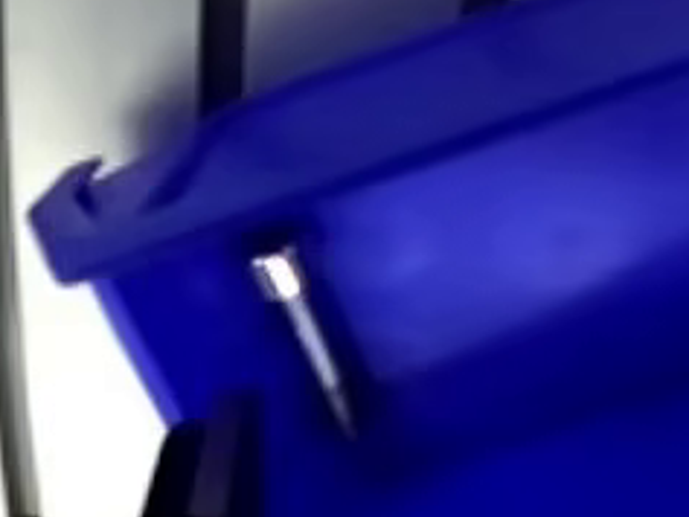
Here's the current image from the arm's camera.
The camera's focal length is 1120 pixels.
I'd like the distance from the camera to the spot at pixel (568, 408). That's 23.8 centimetres.
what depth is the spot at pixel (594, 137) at 21.4 centimetres or so.
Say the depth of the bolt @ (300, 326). The depth is 22.4 centimetres.
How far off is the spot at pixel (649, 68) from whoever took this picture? It's about 13.9 centimetres away.
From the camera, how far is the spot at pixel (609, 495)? Depth: 21.2 centimetres.
